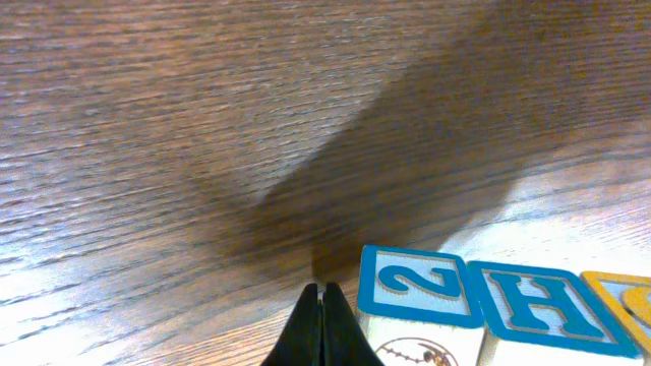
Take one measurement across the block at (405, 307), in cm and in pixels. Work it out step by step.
Physical size ~ 2.8 cm
Endpoints: (358, 303), (481, 315)
Size in the image = sqrt((481 - 358)**2 + (315 - 303)**2) = 124 px
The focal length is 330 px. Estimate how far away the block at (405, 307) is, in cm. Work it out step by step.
Distance = focal length * physical size / size in the image = 330 * 2.8 / 124 = 7.5 cm
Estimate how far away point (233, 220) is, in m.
0.086
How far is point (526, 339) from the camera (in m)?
0.071
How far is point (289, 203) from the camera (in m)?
0.090
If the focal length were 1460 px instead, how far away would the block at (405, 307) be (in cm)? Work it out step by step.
Distance = focal length * physical size / size in the image = 1460 * 2.8 / 124 = 33.0 cm
